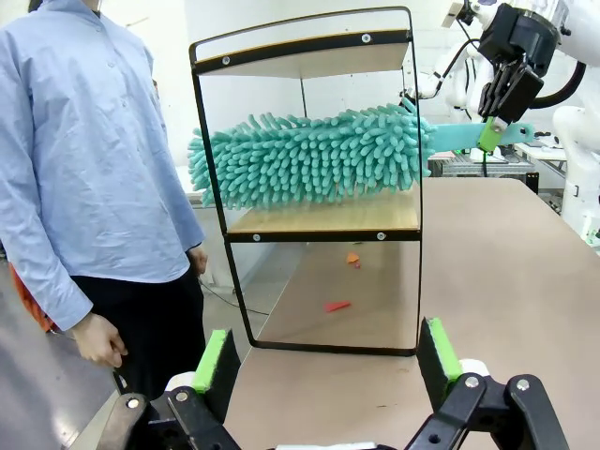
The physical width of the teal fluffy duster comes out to 86 mm.
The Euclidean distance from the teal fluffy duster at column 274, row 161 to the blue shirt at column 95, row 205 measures 320 mm.
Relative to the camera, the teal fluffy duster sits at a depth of 336 mm.
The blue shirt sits 454 mm from the camera.
